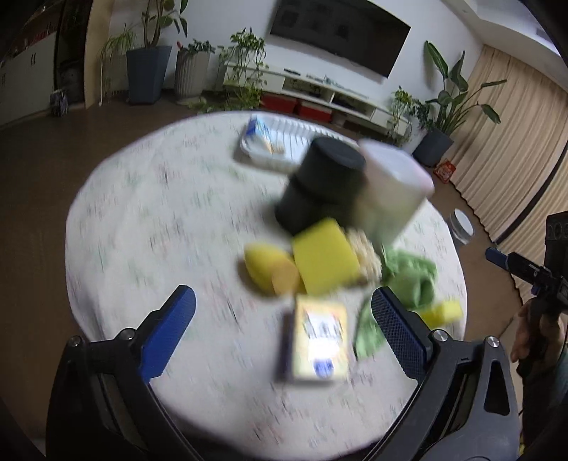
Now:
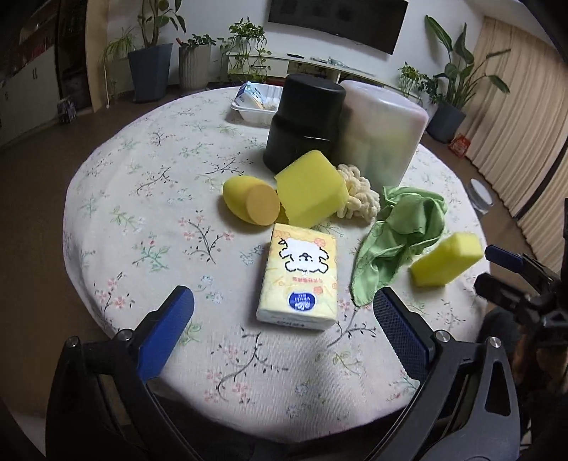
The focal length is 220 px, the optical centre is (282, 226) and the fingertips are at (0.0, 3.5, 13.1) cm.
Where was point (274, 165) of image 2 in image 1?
[288, 224]
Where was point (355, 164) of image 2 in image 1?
[362, 228]
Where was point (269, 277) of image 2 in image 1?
[297, 349]
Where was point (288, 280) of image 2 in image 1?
[312, 350]
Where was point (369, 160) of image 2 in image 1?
[376, 227]
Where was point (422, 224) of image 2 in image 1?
[417, 296]
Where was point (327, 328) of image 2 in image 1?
[337, 381]
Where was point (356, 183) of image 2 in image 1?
[363, 252]
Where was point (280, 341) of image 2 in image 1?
[301, 392]
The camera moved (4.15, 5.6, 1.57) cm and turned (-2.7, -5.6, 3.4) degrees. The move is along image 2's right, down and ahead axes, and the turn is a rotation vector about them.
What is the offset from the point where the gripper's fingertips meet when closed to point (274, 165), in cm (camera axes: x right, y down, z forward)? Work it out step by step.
In image 1: (288, 224)
Lens distortion: small
Corrected for the turn = (288, 224) rotated by (2.7, 5.6, -3.4) degrees = (309, 213)
Parallax in y = 213 - 165 = 48 px
Pixels from centre = 213 - 226 = -13 px
Depth = (focal length * move down - pixels from centre * move ahead) / parallax = (220 * 5.6 - (-13) * 1.57) / 48 = (1232 - (-20.41)) / 48 = 1252.41 / 48 = 26.1 cm
Right of the camera: about -0.9 cm
Down from the camera: about -7.5 cm
Offset = (right, down, depth) - fingertips = (-0.9, -7.5, 26.1) - (0.0, 3.5, 13.1) = (-0.9, -11.0, 13.0) cm
Between the fingers? no
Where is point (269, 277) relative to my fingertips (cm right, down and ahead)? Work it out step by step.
In image 1: (297, 349)
Lens distortion: too large to triangulate
Depth by eye: about 14.1 cm
Right of the camera = (x - centre x) * depth / focal length = (269 - 282) * 14.1 / 220 = -0.8 cm
Down from the camera = (y - centre y) * depth / focal length = (277 - 226) * 14.1 / 220 = 3.3 cm
Offset = (right, down, depth) - fingertips = (-0.8, 3.3, 14.1) - (0.0, 3.5, 13.1) = (-0.8, -0.2, 1.0) cm
Between the fingers? maybe
